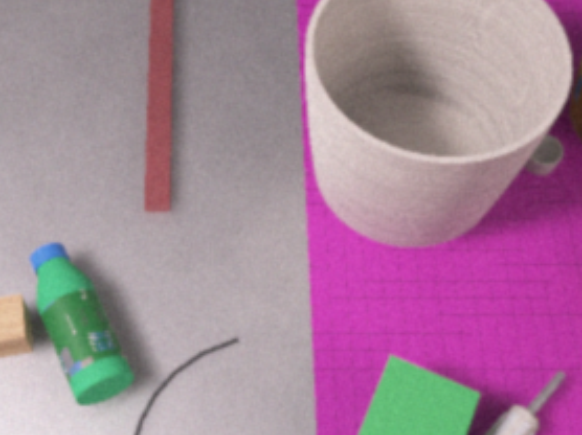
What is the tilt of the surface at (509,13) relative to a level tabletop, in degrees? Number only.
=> 86
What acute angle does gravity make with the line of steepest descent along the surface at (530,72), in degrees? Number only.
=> 5
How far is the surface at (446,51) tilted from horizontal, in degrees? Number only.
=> 83
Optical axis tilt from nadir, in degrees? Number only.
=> 28
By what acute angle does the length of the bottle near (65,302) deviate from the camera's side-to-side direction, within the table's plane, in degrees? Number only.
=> 63
